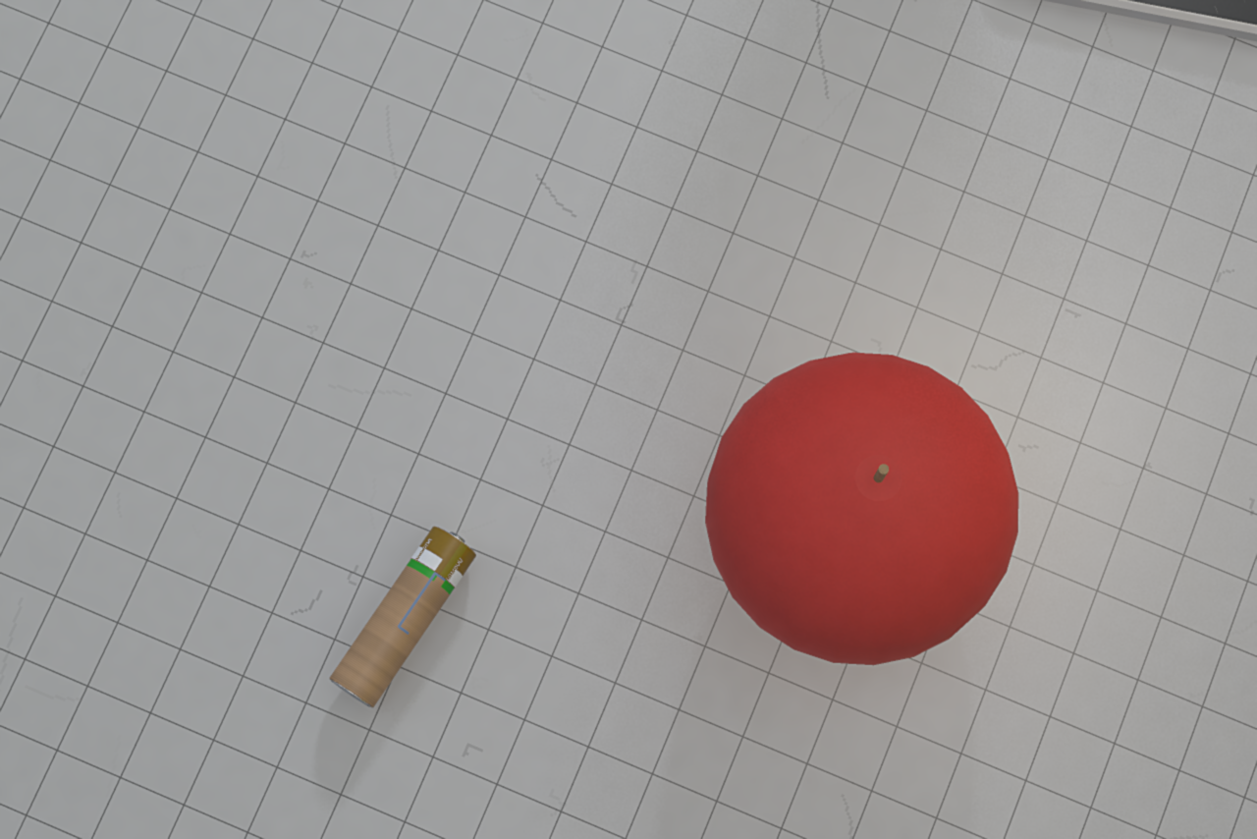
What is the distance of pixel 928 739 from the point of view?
64.5 centimetres

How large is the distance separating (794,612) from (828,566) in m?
0.018

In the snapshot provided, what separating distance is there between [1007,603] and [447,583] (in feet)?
0.503

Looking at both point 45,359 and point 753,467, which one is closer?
point 753,467

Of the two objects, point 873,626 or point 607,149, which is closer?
point 873,626

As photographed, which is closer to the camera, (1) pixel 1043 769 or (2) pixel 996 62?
(1) pixel 1043 769

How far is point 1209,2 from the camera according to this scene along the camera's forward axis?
0.688 m

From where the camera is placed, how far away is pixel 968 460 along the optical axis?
593mm

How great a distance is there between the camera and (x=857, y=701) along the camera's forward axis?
0.647m

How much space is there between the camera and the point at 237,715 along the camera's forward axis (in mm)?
643

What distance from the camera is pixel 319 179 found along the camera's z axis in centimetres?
67.9

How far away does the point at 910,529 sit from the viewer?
1.915 ft

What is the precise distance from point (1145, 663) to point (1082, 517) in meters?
0.043

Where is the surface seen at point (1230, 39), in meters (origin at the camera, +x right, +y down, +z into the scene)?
(0.175, -0.111, 0.694)

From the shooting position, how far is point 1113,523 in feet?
2.165

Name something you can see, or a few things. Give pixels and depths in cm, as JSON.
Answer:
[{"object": "battery", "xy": [403, 616], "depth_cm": 63.6}]

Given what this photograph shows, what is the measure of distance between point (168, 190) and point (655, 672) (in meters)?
0.194

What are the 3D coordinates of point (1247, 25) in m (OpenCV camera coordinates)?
(0.178, -0.114, 0.687)
